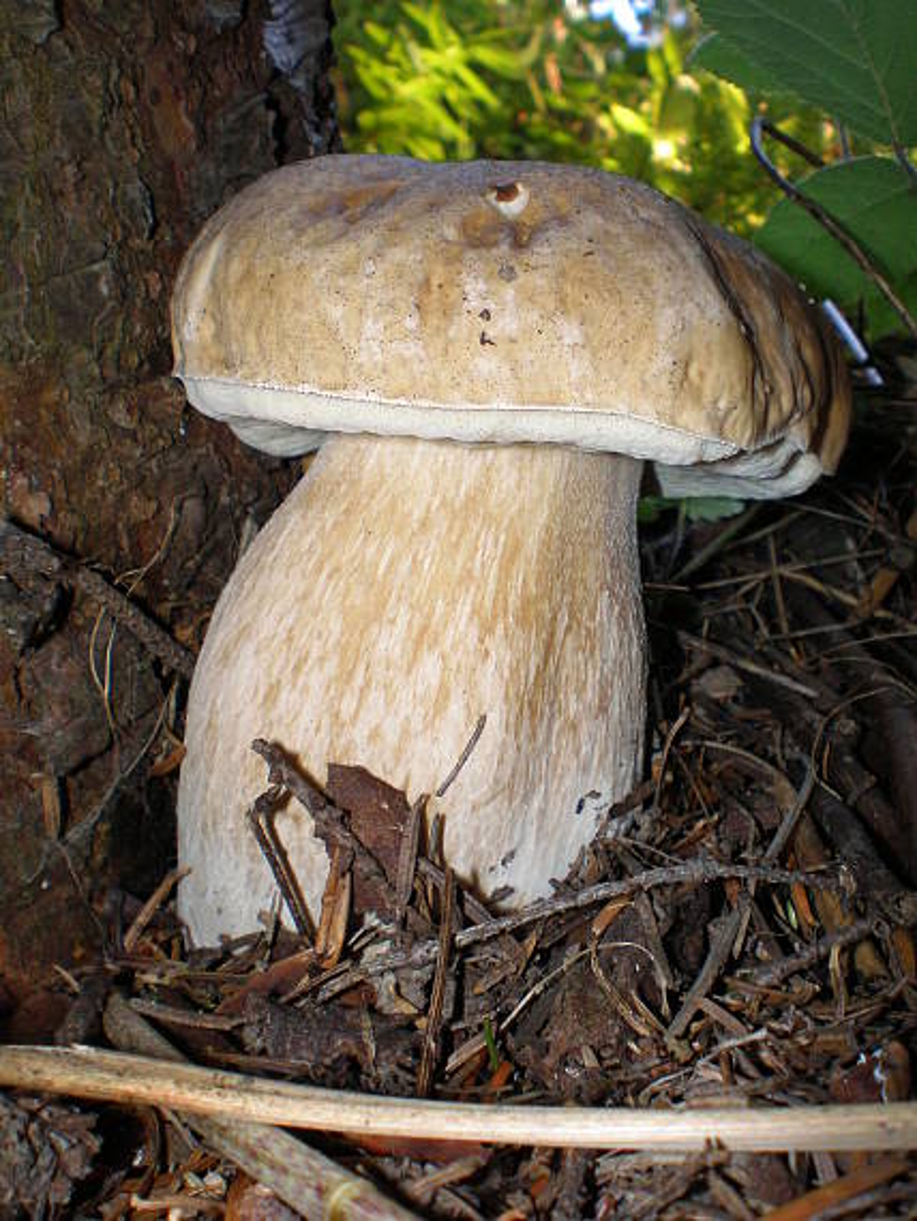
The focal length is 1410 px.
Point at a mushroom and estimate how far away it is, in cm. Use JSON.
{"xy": [463, 491], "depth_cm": 26.4}
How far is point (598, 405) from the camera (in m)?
0.225
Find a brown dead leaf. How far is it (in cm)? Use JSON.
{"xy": [371, 825], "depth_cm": 25.8}
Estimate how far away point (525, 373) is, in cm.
22.4
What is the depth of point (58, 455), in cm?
27.2
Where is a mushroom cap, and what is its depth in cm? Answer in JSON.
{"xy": [508, 322], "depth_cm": 22.4}
